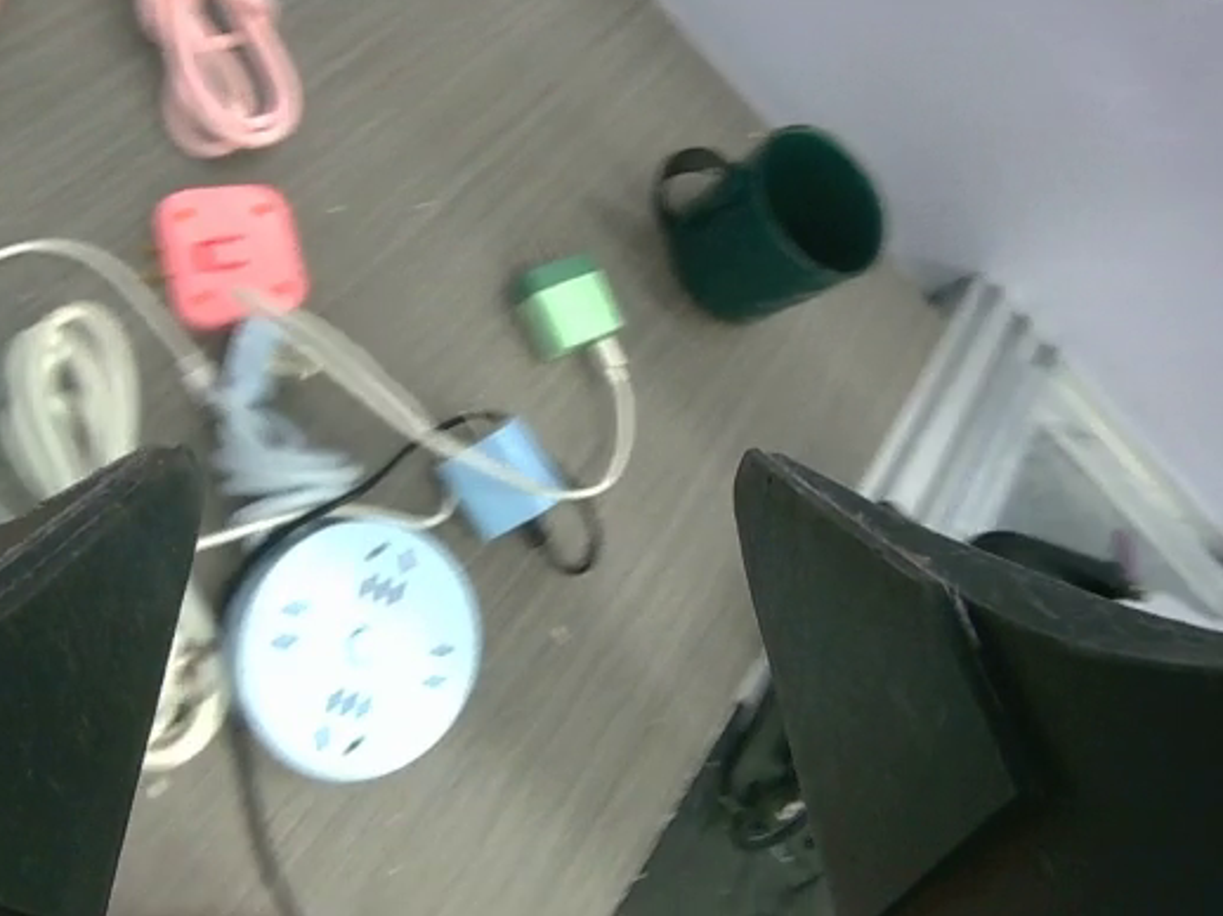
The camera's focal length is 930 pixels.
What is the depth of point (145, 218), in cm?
42.0
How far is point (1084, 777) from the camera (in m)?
0.066
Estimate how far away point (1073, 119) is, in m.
0.549
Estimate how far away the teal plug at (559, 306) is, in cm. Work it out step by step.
Real span ≈ 4.6 cm
Edges: (525, 322), (607, 286)
Span in the image = sqrt((607 - 525)^2 + (322 - 286)^2) = 90 px
Depth = focal length * real span / span in the image = 930 * 4.6 / 90 = 47.5 cm
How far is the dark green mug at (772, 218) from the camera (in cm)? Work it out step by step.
Real span ≈ 11.6 cm
Edges: (668, 250), (875, 187)
Span in the image = sqrt((875 - 668)^2 + (250 - 187)^2) = 216 px
Depth = focal length * real span / span in the image = 930 * 11.6 / 216 = 49.9 cm
